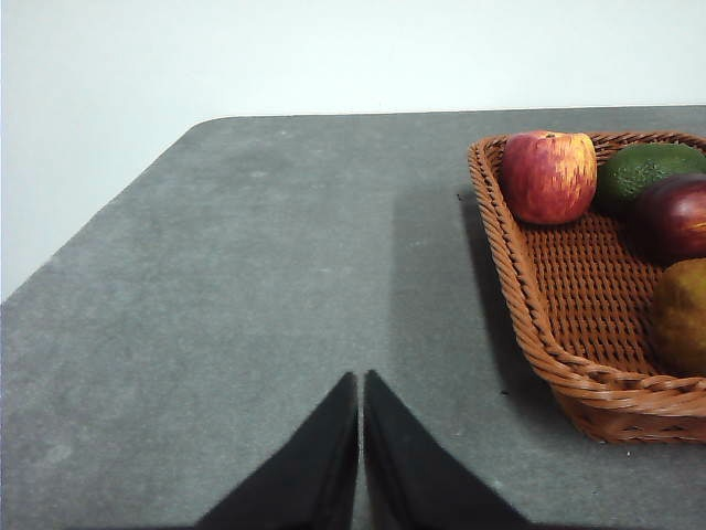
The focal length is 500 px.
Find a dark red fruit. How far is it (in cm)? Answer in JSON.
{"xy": [675, 216], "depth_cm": 31.6}
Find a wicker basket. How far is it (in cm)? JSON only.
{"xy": [530, 320], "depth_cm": 22.7}
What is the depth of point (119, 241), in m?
0.424
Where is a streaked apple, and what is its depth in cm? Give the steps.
Location: (548, 176)
Edges: (548, 131), (548, 224)
Apparent span = 224 - 131 = 93 px
Real span ≈ 6.8 cm
Depth = focal length × real span / apparent span = 500 × 6.8 / 93 = 36.6 cm
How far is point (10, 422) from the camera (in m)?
0.264
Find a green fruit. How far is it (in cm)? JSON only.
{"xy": [645, 168], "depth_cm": 36.7}
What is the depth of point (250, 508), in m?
0.070
